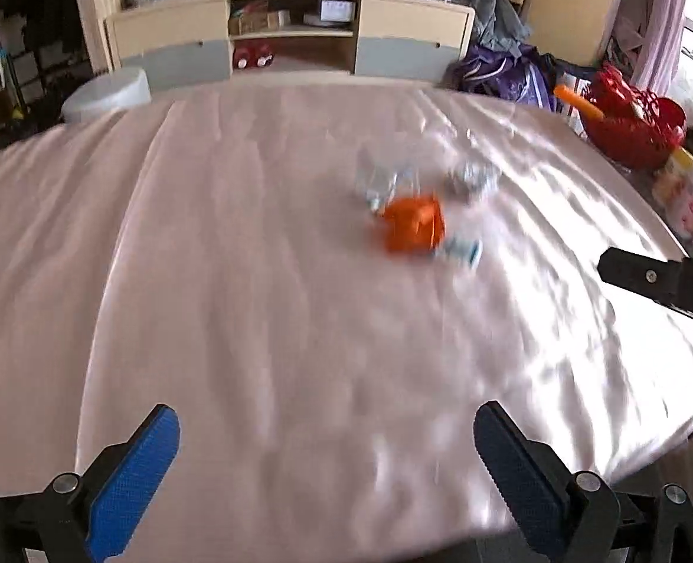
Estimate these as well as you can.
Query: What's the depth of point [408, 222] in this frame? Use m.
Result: 0.241 meters
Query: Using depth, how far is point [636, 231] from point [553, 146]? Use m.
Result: 0.166 meters
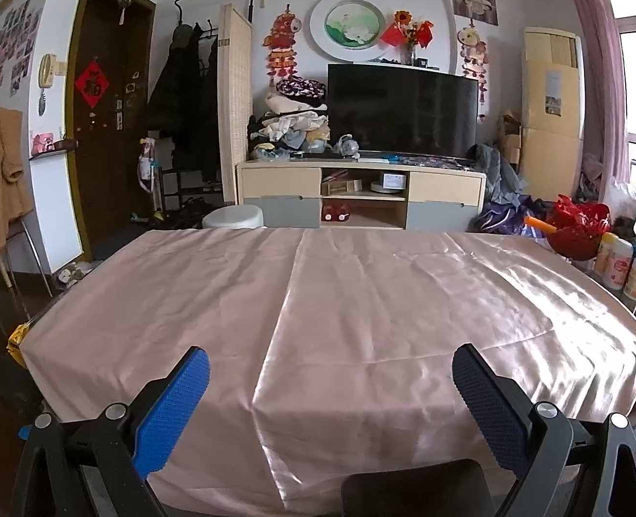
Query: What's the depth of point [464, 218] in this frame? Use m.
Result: 1.648 meters
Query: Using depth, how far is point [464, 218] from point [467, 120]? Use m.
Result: 0.782 meters
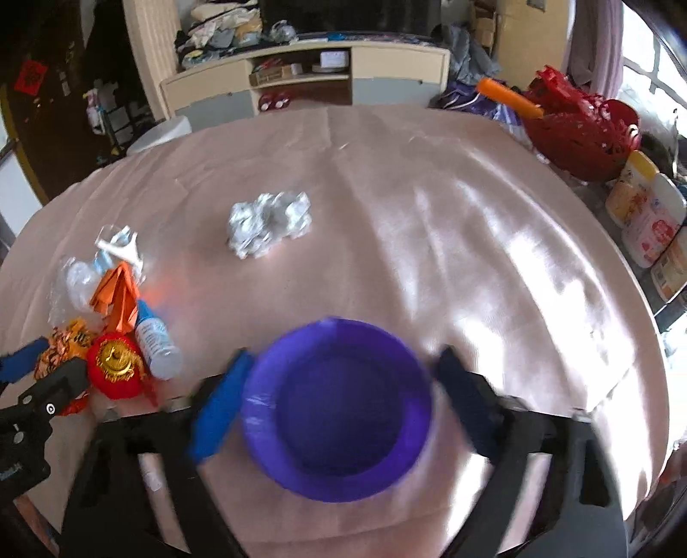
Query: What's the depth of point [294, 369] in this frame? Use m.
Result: 0.108 meters
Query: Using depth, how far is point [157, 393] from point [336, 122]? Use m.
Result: 0.318 meters
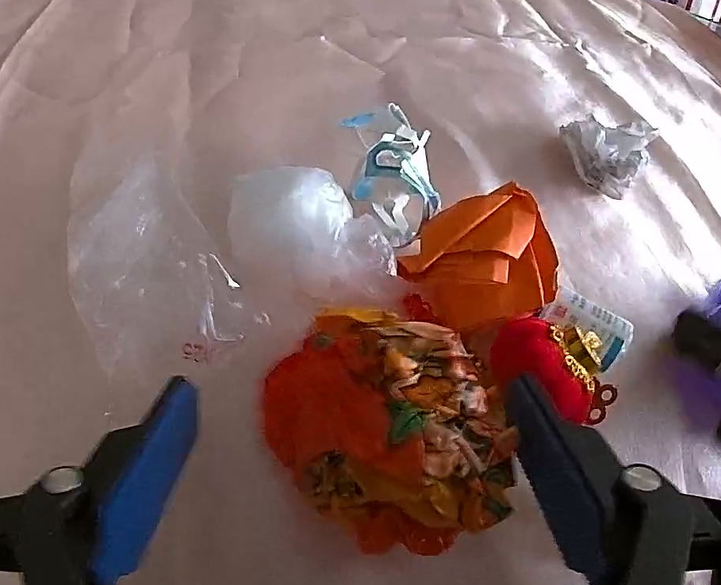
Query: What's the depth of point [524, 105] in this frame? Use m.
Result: 0.228 meters
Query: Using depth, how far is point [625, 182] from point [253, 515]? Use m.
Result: 0.183 meters
